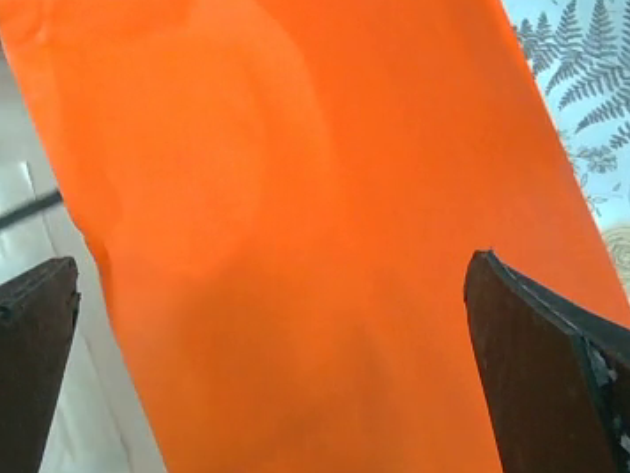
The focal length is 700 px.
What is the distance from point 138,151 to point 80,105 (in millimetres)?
19

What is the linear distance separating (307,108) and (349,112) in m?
0.022

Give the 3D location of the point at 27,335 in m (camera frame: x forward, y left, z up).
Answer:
(0.118, 0.049, -0.017)

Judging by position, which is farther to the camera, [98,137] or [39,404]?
[98,137]

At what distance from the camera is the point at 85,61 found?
6.97 inches

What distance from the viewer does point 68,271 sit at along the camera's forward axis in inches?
5.48

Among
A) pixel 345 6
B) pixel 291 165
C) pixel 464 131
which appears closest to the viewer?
pixel 291 165

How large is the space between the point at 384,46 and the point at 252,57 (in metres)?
0.072

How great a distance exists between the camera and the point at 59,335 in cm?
13.6

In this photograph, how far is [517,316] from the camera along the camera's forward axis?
0.399 feet

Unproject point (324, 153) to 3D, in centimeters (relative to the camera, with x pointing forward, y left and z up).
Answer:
(22.4, -0.3, 2.7)

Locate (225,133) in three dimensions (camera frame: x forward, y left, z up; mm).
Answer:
(196, 26, 29)

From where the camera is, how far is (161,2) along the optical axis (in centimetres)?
19.1

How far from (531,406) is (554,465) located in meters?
0.011

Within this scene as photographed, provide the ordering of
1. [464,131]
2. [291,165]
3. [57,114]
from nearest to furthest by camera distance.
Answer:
[57,114], [291,165], [464,131]

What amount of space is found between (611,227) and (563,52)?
0.381 ft

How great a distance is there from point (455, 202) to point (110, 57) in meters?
0.147

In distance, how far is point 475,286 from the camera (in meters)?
0.148

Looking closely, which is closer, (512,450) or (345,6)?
(512,450)

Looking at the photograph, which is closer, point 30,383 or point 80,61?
point 30,383

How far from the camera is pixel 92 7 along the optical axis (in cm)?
17.9

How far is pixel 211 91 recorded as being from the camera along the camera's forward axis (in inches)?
7.74

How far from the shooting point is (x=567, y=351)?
10.2 centimetres
